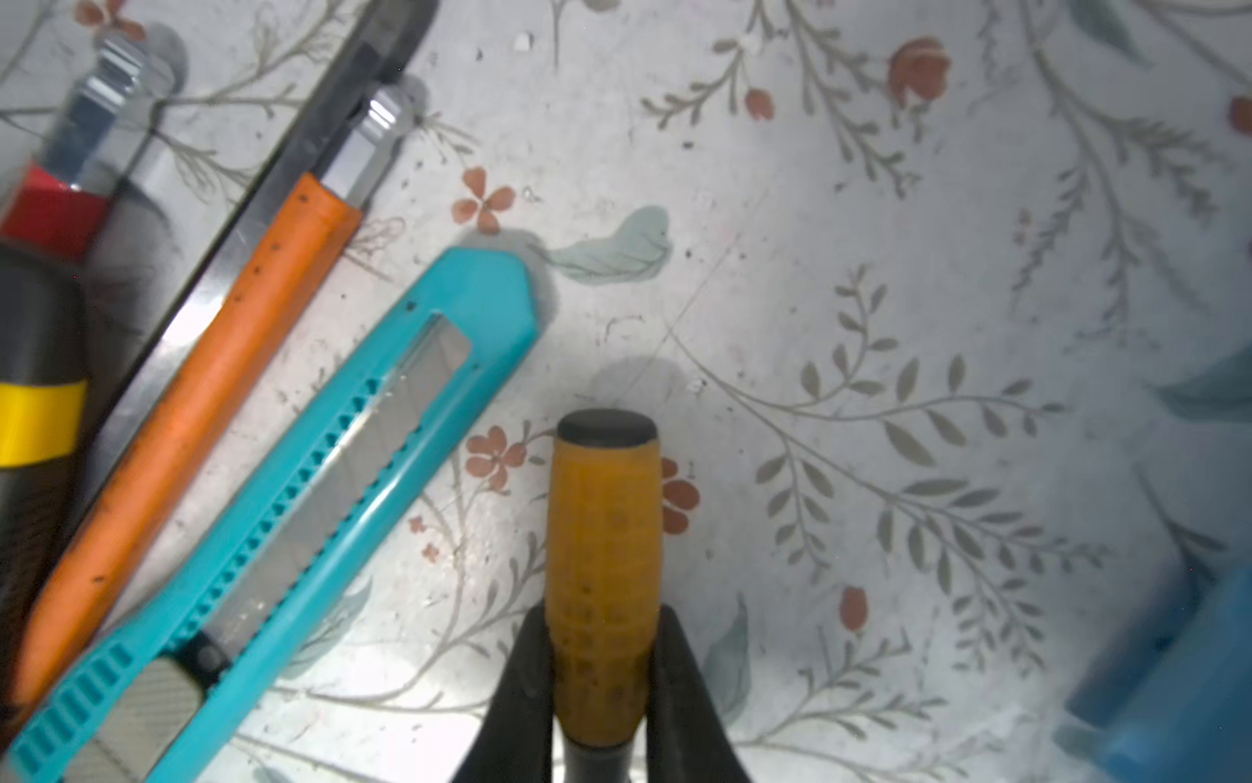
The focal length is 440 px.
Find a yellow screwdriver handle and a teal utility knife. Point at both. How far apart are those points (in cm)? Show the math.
Yellow screwdriver handle: at (602, 599), depth: about 7.4 cm
Teal utility knife: at (145, 708), depth: about 8.8 cm
Offset across the image: about 9.5 cm
Depth offset = 8.8 - 7.4 = 1.4 cm
Straight-line distance = sqrt(offset across the image^2 + depth offset^2) = sqrt(9.5^2 + 1.4^2) = 9.6 cm
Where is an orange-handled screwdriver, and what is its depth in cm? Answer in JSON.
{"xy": [306, 237], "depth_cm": 8.3}
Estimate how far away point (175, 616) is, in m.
0.09
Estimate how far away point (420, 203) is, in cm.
9.0
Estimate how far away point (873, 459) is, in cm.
9.2
